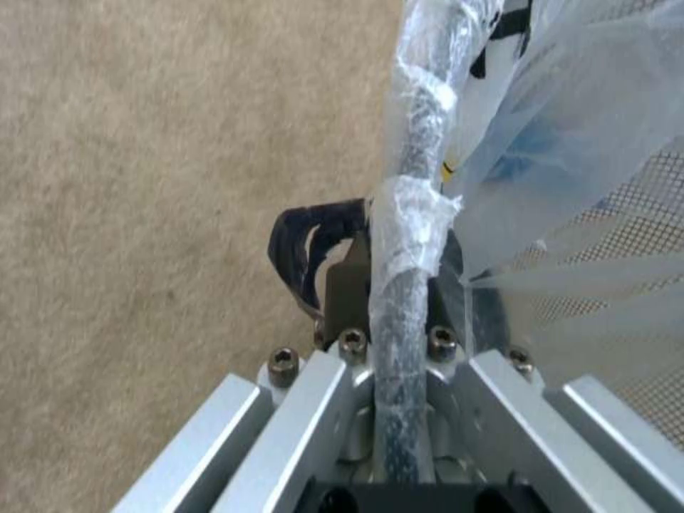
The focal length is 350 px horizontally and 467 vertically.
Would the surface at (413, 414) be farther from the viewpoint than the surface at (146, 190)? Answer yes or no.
No
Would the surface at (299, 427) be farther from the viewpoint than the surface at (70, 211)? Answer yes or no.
No
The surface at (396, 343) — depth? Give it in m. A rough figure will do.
0.09
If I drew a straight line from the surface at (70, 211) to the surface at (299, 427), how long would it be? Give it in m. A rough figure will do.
0.37
